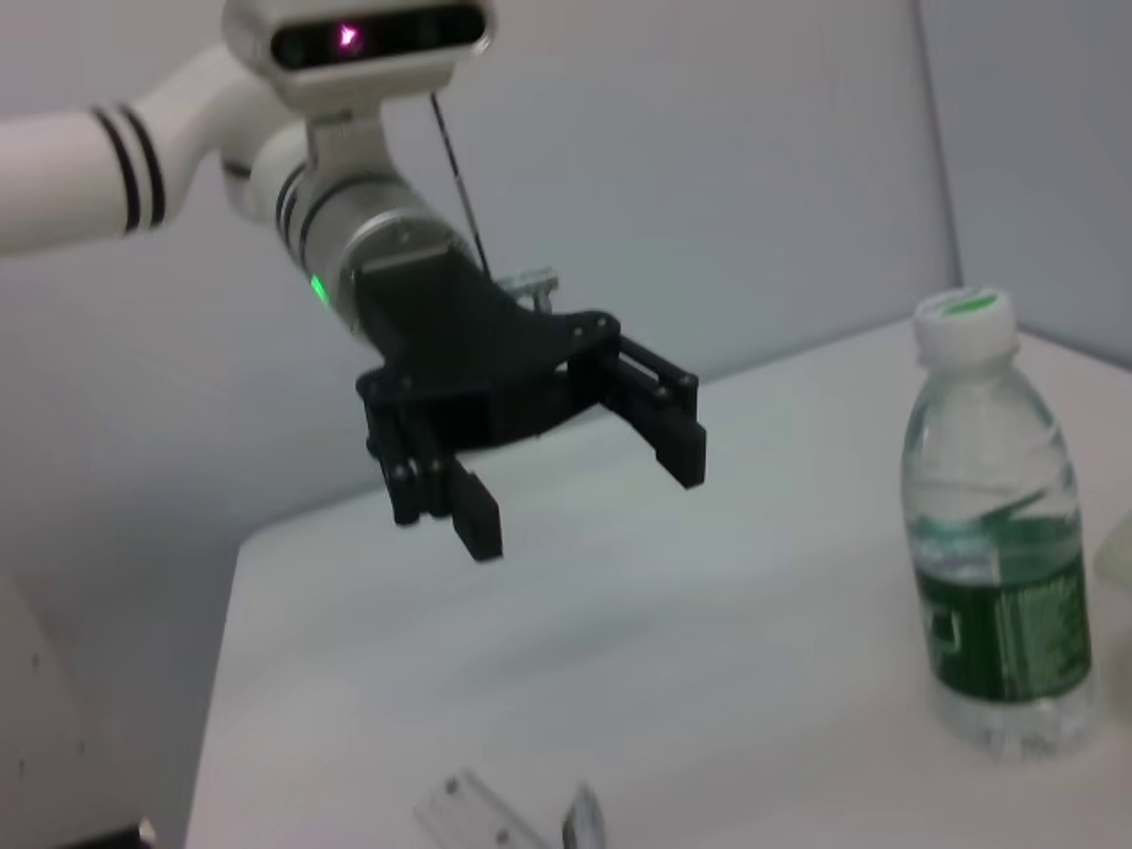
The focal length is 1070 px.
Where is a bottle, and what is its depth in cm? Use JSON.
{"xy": [989, 586], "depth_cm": 38.3}
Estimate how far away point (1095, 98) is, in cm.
65.6
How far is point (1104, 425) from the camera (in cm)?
63.6
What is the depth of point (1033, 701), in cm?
39.8
